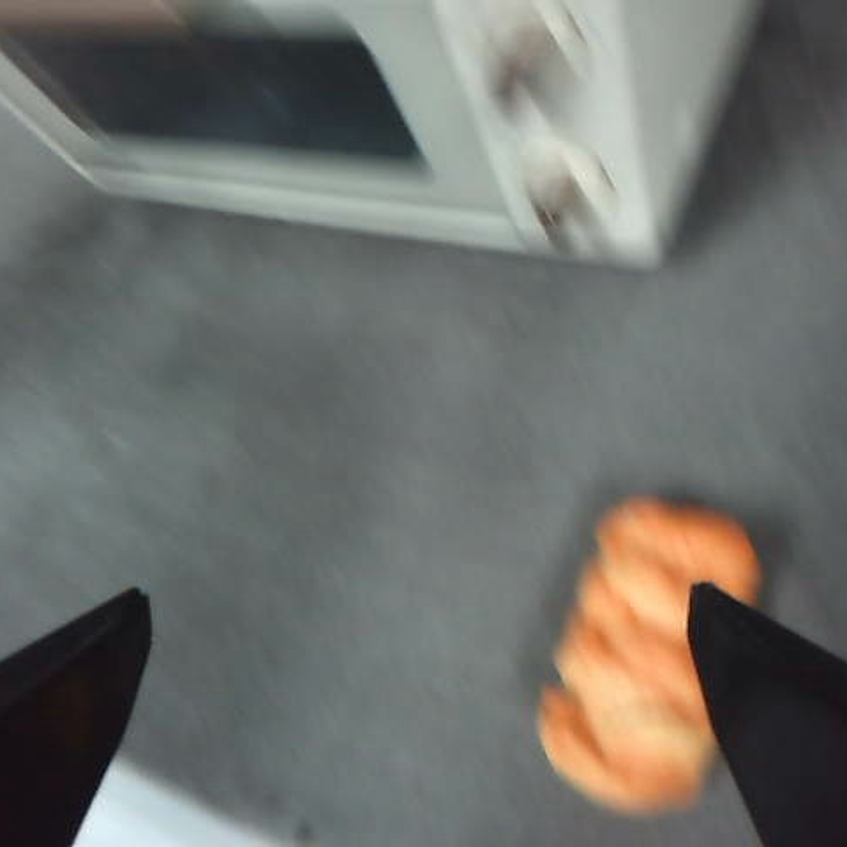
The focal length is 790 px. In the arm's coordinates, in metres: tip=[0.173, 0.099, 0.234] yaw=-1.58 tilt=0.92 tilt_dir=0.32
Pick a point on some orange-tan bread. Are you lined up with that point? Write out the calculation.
Orange-tan bread: at (625, 727)
Spot straight below the gripper: (618, 735)
Error right in the picture ≈ 0.002 m
Error up in the picture ≈ 0.003 m
Picture right, in the arm's axes = (cos(yaw), sin(yaw)) = (cos(-1.58), sin(-1.58)) = (-0.009, -1.000)
Picture up, in the arm's axes = (-sin(yaw), cos(yaw)) = (1.000, -0.009)
Move = error right × picture right + error up × picture up = 0.002 × (-0.009, -1.000) + 0.003 × (1.000, -0.009) = (0.003, -0.002) m
Goal = tip + move = (0.173, 0.099) + (0.003, -0.002) = (0.176, 0.097) m
Distance to move = √(0.003² + (-0.002)²) = 0.004 m
Lined up (within 0.02 m)? 0.004 < 0.02, so yes
